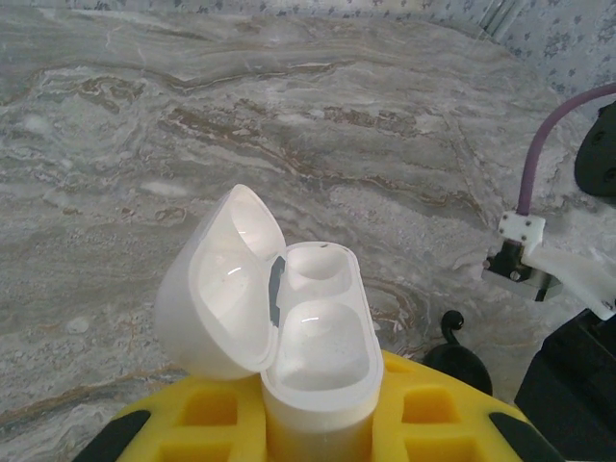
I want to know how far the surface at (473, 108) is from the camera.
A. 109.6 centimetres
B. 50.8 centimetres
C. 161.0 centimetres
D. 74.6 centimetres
B
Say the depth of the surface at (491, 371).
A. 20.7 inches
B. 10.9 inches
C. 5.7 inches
B
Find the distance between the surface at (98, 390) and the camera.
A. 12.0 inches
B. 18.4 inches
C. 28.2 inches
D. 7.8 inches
D
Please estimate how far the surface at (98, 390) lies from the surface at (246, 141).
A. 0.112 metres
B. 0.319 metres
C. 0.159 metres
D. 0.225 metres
D
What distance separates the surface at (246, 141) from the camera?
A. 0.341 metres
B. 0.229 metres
A
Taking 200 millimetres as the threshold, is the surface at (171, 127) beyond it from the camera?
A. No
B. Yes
B
